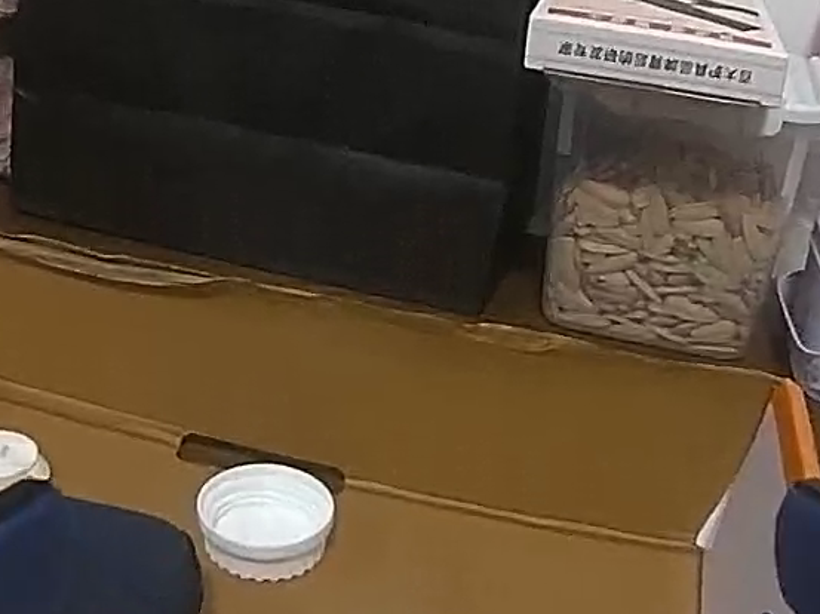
<question>To reach the cardboard box at pixel (549, 507) from the image centre, should the gripper move away from or towards the image's right edge?</question>
<answer>Towards</answer>
<question>Which way, left or right, should you tell someone standing in front of the camera and facing it to turn so the white bottle cap at pixel (261, 513) is straight ahead?</question>
<answer>Right</answer>
